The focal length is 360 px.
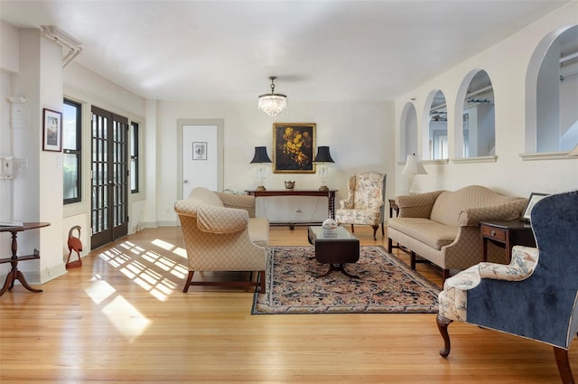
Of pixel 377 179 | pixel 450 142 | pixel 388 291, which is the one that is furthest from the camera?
pixel 377 179

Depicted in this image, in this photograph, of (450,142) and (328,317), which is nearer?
(328,317)

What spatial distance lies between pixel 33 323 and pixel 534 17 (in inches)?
190

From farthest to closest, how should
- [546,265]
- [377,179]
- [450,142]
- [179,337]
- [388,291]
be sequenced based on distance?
[377,179]
[450,142]
[388,291]
[179,337]
[546,265]

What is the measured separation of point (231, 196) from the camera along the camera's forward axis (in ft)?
15.9

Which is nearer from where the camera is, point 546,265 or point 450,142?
point 546,265

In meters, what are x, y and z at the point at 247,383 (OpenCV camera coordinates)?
(-0.21, 0.98, 1.83)

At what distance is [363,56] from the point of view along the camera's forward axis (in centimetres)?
434

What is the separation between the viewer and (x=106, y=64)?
459 cm

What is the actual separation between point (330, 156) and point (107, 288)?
480cm

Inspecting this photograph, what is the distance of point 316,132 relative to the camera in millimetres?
7156

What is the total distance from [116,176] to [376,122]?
489cm

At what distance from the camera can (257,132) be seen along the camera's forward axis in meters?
7.14

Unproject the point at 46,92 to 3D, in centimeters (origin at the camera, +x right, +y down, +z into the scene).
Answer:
(-239, -98, 354)

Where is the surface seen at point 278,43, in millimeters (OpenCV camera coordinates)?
(-112, -1594, 3859)

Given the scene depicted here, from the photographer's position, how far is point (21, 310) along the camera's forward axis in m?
2.80

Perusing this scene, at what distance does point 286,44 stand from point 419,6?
1425 mm

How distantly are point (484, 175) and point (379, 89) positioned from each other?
2.63 metres

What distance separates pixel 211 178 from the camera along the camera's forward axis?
7.14m

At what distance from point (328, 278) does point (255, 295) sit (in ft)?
2.64

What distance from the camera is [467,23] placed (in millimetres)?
3385

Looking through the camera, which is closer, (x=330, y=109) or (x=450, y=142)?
(x=450, y=142)

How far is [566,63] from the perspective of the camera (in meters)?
5.33
